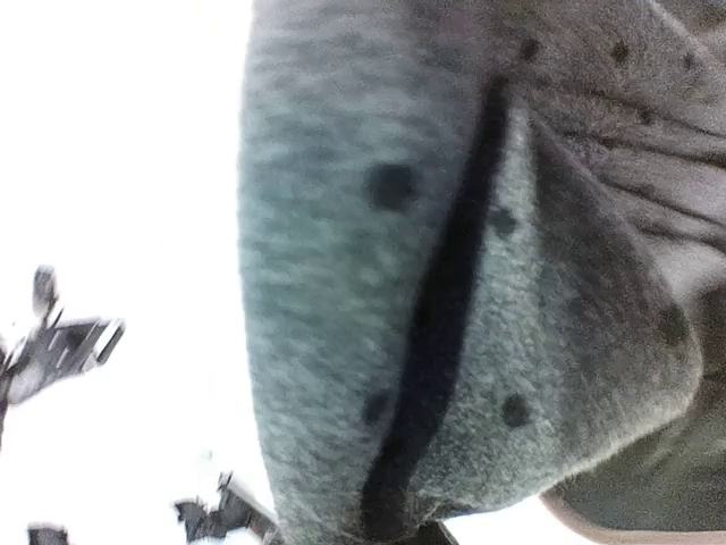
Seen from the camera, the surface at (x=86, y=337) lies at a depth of 34.3cm.
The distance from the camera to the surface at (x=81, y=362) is 33.9cm.
